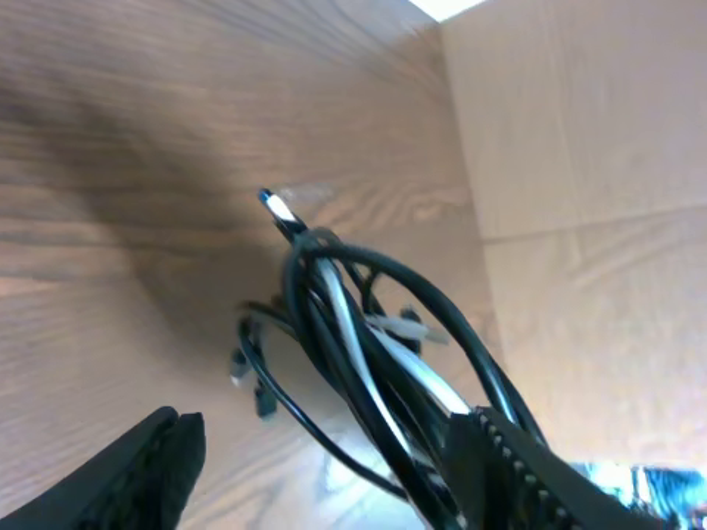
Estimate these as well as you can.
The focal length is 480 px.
Point (420, 267) sits 66 cm from the camera.
The depth of point (576, 27) is 76 cm.
Point (642, 30) is at a depth of 72 cm.
Point (229, 187) sits 37 cm from the camera.
Point (485, 31) lies at a distance from point (576, 27) of about 14 cm.
Point (485, 31) appears at a camera distance of 83 cm.
The scene depth at point (394, 299) is 57 cm.
